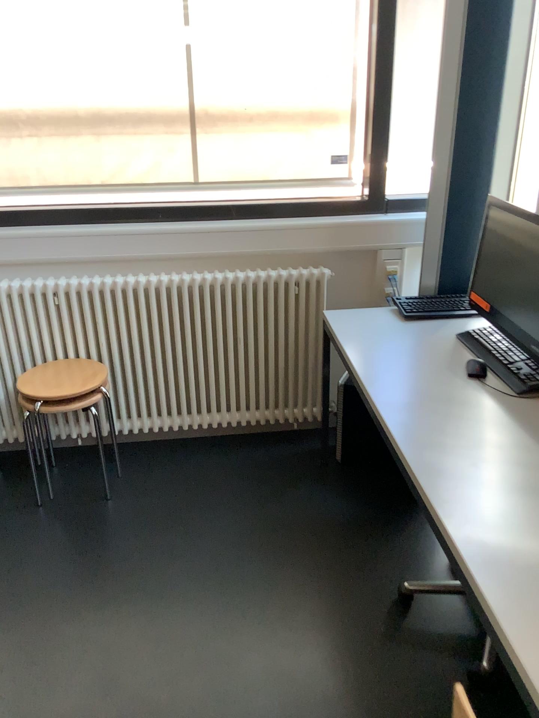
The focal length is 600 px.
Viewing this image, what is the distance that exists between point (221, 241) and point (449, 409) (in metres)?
1.28

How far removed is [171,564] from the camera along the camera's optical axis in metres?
2.13

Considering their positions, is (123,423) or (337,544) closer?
(337,544)

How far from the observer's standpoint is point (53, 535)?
228 cm

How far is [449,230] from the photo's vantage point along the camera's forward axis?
2.35 m

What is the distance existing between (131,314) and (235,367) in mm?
520

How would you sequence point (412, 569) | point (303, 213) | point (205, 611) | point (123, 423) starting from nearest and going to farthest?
1. point (205, 611)
2. point (412, 569)
3. point (303, 213)
4. point (123, 423)

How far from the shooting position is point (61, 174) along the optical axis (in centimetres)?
260

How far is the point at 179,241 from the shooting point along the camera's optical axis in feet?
8.30

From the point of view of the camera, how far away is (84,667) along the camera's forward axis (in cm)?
175

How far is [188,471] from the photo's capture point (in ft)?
8.76

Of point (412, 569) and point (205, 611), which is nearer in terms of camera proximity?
point (205, 611)

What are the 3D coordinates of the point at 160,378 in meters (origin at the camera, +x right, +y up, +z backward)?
(-0.49, -0.13, -2.72)

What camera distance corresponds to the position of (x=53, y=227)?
2441 mm

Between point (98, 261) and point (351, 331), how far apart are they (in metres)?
1.12

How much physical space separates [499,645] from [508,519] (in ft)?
0.97

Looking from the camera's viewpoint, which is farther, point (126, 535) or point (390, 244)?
point (390, 244)

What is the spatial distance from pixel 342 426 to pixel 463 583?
5.03 feet

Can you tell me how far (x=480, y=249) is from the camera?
203cm

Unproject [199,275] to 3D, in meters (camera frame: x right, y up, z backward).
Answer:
(-0.30, 0.33, -2.58)

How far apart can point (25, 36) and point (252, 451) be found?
6.58 ft

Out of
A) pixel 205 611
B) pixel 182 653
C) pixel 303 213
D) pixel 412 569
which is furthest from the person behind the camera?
pixel 303 213

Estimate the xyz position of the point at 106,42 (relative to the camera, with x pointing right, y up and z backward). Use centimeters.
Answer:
(-66, 126, -243)
